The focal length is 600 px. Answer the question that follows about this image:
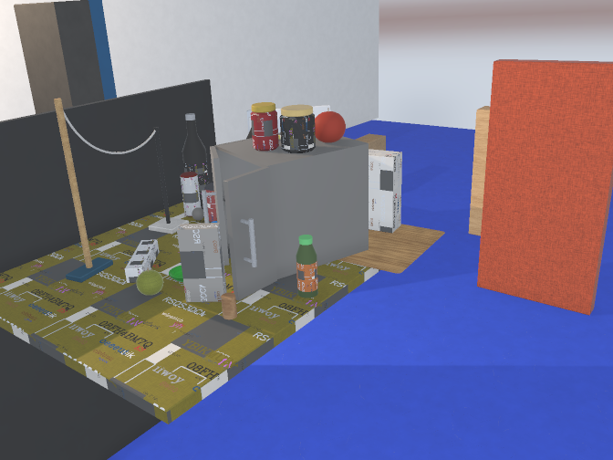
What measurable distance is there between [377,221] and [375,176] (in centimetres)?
13.0

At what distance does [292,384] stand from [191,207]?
85.6 cm

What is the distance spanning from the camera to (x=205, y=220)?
59.05 inches

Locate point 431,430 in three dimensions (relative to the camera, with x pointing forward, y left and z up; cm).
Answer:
(205.8, -42.1, -67.5)

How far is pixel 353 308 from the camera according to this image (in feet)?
9.311

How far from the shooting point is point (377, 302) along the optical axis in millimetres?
2887

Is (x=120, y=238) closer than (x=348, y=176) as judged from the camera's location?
No

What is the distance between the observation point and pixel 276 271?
1442 mm

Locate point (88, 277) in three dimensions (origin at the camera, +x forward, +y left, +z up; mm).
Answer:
(1488, 547, -120)

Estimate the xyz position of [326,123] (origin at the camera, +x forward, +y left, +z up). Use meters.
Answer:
(1.467, -0.047, 0.257)

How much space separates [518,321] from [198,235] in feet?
6.068

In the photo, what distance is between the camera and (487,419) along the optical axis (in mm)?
2102

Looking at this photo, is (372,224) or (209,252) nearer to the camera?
(209,252)

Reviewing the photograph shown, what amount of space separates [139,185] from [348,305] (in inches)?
52.79

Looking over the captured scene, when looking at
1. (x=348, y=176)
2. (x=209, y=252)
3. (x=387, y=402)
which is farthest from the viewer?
(x=387, y=402)

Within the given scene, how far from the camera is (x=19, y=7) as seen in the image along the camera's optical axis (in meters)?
2.320

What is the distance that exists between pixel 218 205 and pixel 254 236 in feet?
0.573

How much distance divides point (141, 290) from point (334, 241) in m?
0.484

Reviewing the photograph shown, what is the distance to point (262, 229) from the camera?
135.9 cm

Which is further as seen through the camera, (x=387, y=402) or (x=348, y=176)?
(x=387, y=402)

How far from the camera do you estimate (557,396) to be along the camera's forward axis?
2206mm

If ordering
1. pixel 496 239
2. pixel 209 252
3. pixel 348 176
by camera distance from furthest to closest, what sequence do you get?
pixel 496 239, pixel 348 176, pixel 209 252

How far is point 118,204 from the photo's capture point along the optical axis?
1804 millimetres
